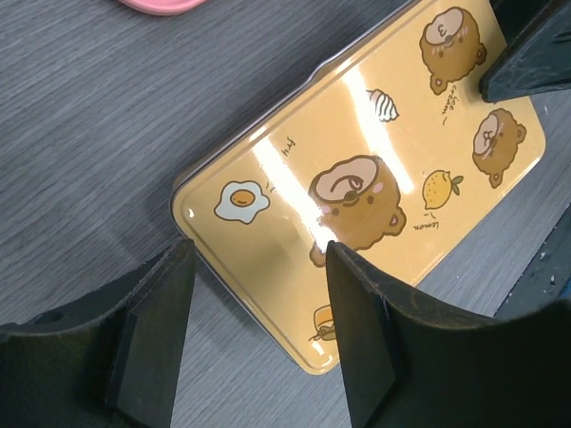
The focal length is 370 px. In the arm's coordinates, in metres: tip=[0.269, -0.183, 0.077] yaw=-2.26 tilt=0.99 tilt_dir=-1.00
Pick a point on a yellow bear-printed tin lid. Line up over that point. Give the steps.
Yellow bear-printed tin lid: pixel (386, 158)
Spot straight below the gripper: (247, 245)
Error right in the image ≈ 0.067 m
Error up in the image ≈ 0.041 m
Image right, in the arm's axes = (cos(yaw), sin(yaw)) = (cos(-2.26), sin(-2.26)) = (-0.636, -0.772)
Image up, in the arm's axes = (-sin(yaw), cos(yaw)) = (0.772, -0.636)
Move = error right · image right + error up · image up = 0.067 · (-0.636, -0.772) + 0.041 · (0.772, -0.636) = (-0.011, -0.078) m
New position = tip + move = (0.269, -0.183) + (-0.011, -0.078) = (0.258, -0.261) m
Distance to move = √((-0.011)² + (-0.078)²) = 0.079 m
Lined up to begin with (within 0.02 m)? 0.079 ≥ 0.02, so no
